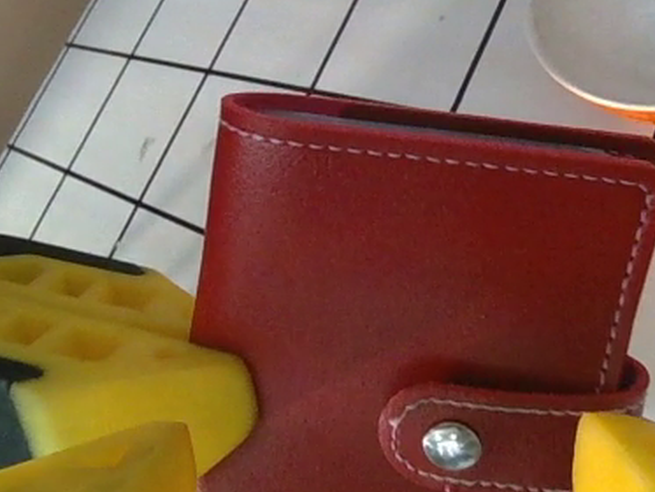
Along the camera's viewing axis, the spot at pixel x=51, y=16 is 25 in out.
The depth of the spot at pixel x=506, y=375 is 4 in.
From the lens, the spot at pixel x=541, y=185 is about 4 in away.
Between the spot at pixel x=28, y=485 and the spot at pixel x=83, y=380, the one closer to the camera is the spot at pixel x=28, y=485.
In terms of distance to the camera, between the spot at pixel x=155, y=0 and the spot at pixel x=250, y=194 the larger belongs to the spot at pixel x=155, y=0.
